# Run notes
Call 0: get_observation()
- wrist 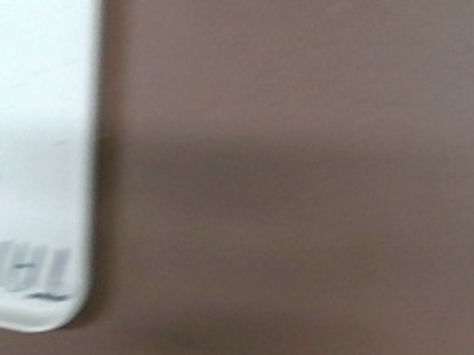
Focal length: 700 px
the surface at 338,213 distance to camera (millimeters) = 340
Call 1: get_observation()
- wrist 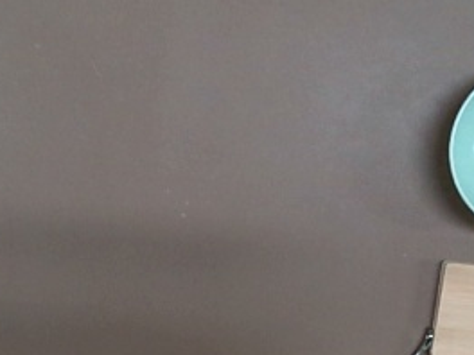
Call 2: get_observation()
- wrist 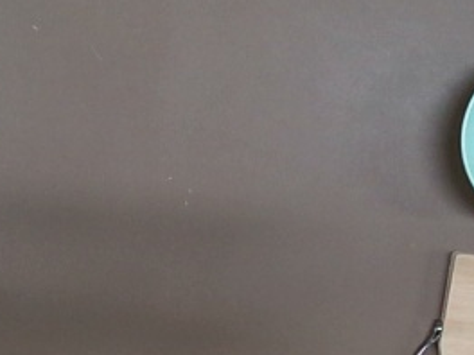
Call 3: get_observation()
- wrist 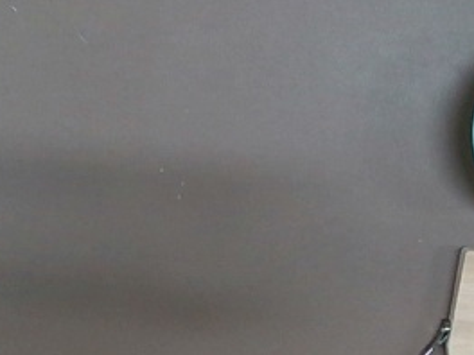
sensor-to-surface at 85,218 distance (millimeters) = 563
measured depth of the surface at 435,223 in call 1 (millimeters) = 582
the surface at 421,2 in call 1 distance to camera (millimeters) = 581
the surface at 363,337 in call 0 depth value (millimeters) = 341
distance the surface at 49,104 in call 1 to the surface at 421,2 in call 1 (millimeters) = 321
